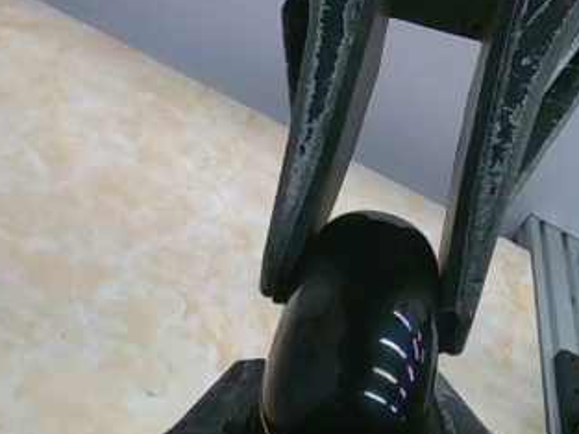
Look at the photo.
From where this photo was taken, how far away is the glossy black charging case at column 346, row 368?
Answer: 0.106 m
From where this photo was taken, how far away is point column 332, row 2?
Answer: 0.120 m
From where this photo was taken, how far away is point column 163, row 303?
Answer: 0.557 m
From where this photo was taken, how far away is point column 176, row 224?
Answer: 0.623 m
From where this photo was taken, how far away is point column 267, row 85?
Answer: 0.855 m
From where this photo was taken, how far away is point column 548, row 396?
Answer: 0.663 m
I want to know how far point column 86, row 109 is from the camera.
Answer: 0.682 m
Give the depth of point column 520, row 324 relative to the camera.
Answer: 0.727 m
